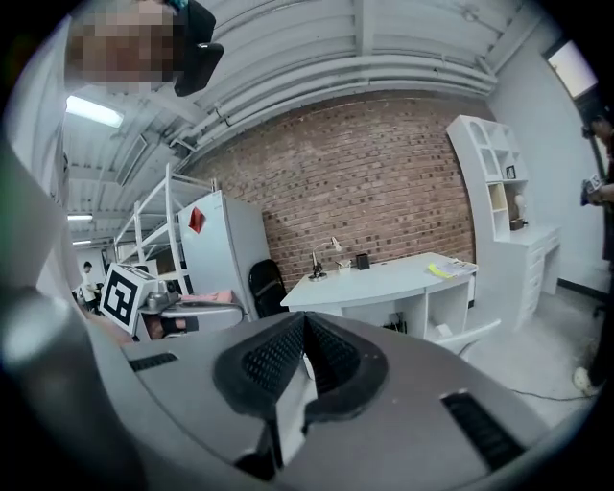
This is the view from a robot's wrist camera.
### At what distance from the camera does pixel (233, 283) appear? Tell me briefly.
Along the camera's viewing axis, pixel (233, 283) is 88.2 cm out.

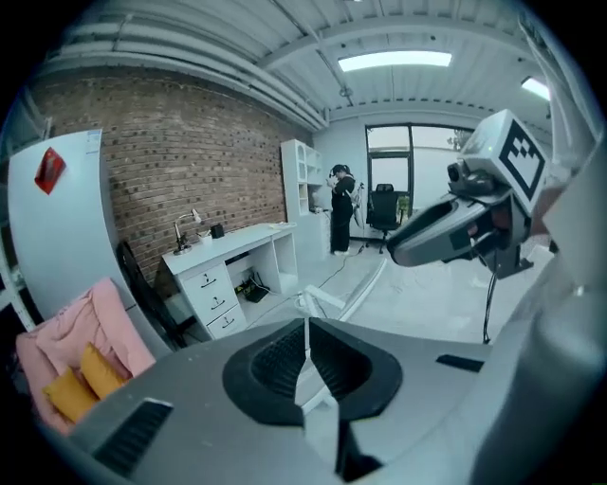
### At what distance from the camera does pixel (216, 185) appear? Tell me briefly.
Along the camera's viewing axis, pixel (216, 185) is 134.0 cm out.

